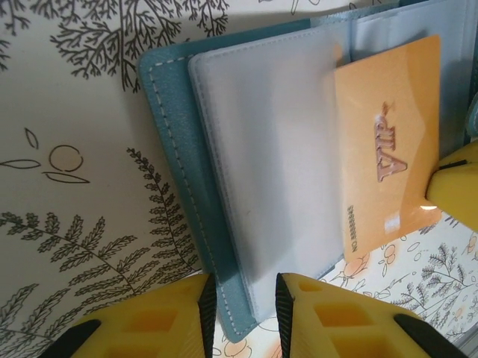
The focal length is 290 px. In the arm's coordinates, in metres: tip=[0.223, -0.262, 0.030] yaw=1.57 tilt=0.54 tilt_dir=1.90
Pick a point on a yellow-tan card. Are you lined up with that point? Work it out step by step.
Yellow-tan card: pixel (387, 91)
Where the gripper would land: (236, 274)
Error right in the picture ≈ 0.063 m
Error up in the picture ≈ 0.060 m
Picture right, in the arm's axes = (cos(yaw), sin(yaw)) = (cos(1.57), sin(1.57)) = (0.001, 1.000)
Picture up, in the arm's axes = (-sin(yaw), cos(yaw)) = (-1.000, 0.001)
Move = error right × picture right + error up × picture up = 0.063 × (0.001, 1.000) + 0.060 × (-1.000, 0.001) = (-0.060, 0.063) m
Goal = tip + move = (0.223, -0.262) + (-0.060, 0.063) = (0.163, -0.199) m
Length of the move = √((-0.060)² + 0.063²) = 0.087 m
Lined up (within 0.02 m)? 0.087 ≥ 0.02, so no
